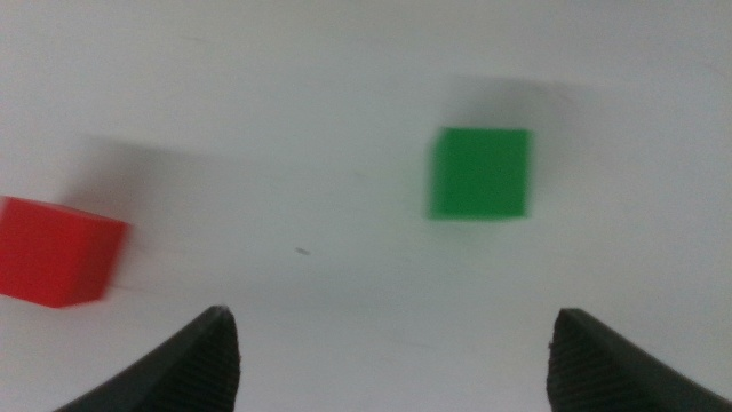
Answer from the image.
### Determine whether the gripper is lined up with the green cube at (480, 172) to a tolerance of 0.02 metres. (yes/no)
No

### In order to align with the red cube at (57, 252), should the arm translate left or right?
I'm going with left.

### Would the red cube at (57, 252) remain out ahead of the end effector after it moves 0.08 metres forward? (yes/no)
Yes

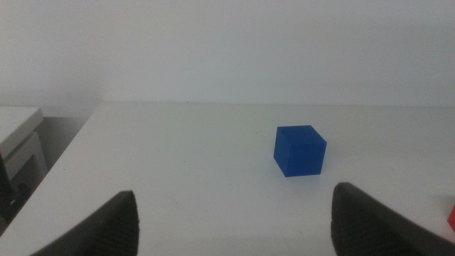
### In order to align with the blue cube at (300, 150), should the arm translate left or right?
I'm going with right.

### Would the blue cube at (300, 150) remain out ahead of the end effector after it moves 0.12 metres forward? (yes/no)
Yes

